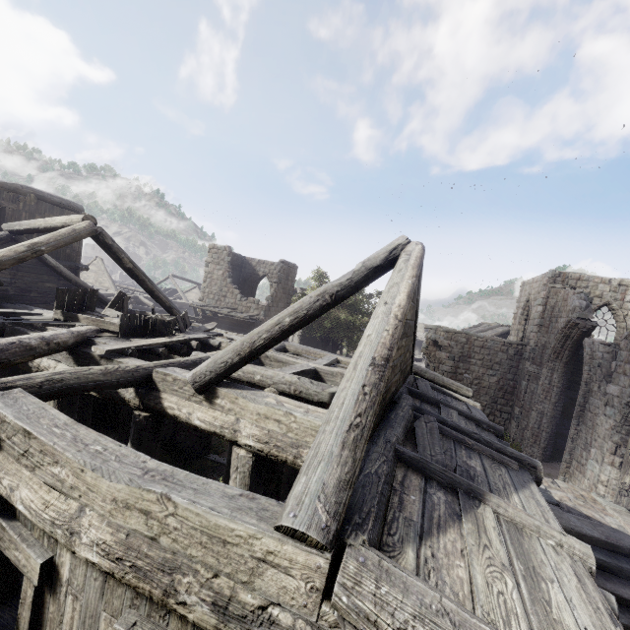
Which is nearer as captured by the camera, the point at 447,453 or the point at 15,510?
the point at 15,510

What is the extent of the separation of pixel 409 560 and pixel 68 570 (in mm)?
3111

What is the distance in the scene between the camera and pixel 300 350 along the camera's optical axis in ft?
37.6

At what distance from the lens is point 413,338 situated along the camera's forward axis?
324 inches

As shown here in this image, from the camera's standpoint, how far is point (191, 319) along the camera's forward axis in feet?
83.5

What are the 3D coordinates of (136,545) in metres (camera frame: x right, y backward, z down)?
(-1.45, -2.56, 1.88)

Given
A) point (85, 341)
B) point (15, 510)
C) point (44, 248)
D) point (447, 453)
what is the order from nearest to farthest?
1. point (15, 510)
2. point (447, 453)
3. point (85, 341)
4. point (44, 248)

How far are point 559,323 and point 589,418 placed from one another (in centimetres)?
607

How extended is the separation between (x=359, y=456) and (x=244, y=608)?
129cm

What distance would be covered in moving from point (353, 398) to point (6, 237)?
14.3m

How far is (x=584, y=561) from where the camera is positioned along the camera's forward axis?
3383 millimetres

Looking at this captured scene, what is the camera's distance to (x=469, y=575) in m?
2.57

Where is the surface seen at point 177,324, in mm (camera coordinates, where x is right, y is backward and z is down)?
(-4158, -9539, 283)

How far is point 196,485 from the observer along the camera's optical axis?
9.04ft

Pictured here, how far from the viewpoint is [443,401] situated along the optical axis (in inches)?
307

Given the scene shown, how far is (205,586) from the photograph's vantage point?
2.29 m

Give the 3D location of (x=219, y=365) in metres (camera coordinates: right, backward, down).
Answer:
(-1.63, -5.35, 0.86)

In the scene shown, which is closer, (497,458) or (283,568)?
(283,568)

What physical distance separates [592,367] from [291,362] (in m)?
12.8

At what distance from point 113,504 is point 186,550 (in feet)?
2.73

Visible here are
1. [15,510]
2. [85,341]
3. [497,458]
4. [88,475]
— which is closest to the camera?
[88,475]

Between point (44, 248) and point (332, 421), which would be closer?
point (332, 421)

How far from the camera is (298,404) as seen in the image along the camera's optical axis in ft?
17.3
